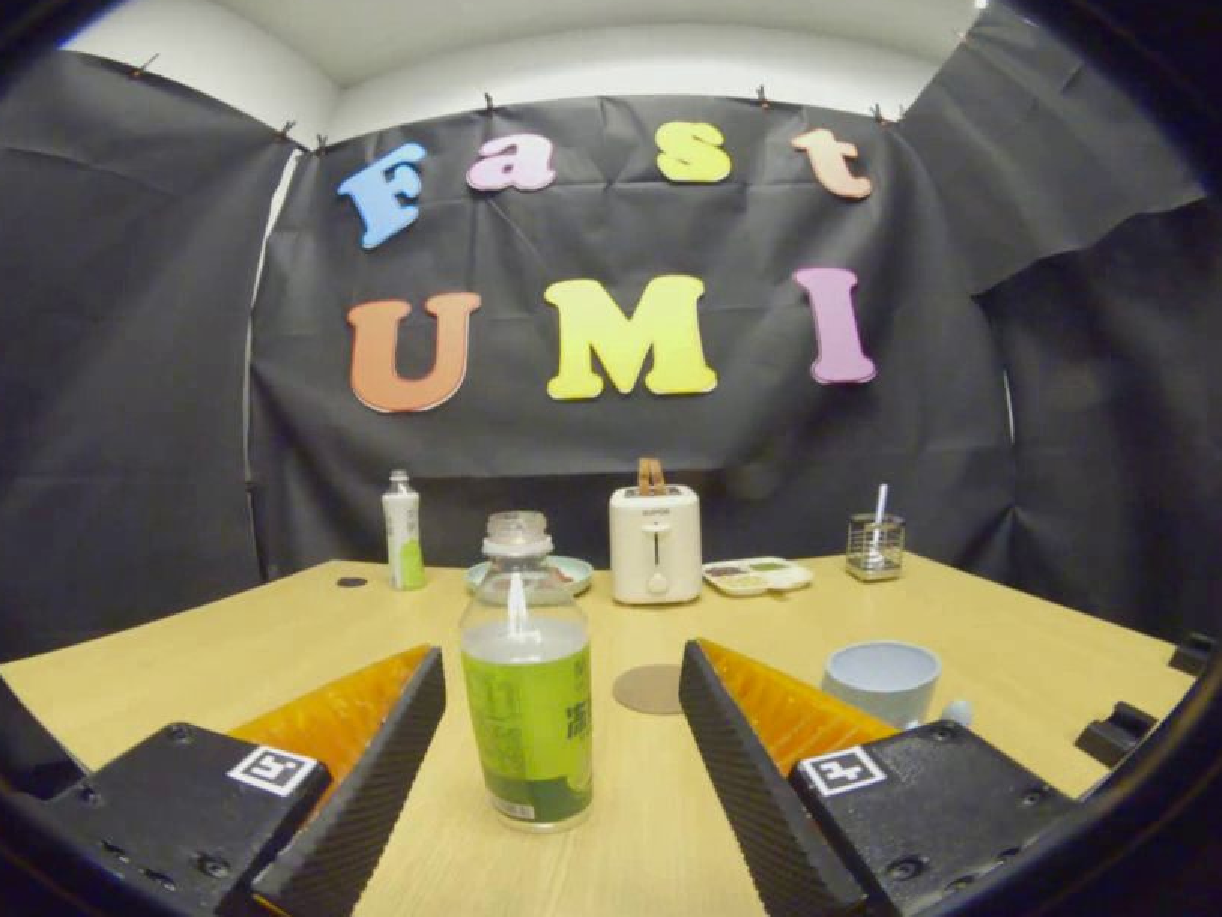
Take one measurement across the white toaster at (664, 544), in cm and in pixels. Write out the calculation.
True size ≈ 11.7 cm
Endpoints: (609, 544), (701, 544)
Apparent size = 701 − 609 = 92 px
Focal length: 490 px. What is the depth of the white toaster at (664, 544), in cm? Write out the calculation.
Depth = focal length × true size / apparent size = 490 × 11.7 / 92 = 62.3 cm
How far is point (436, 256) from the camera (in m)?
0.986
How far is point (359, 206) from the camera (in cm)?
99.1
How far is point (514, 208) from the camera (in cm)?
95.2
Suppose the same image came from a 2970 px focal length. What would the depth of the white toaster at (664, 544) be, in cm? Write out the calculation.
Depth = focal length × true size / apparent size = 2970 × 11.7 / 92 = 377.7 cm
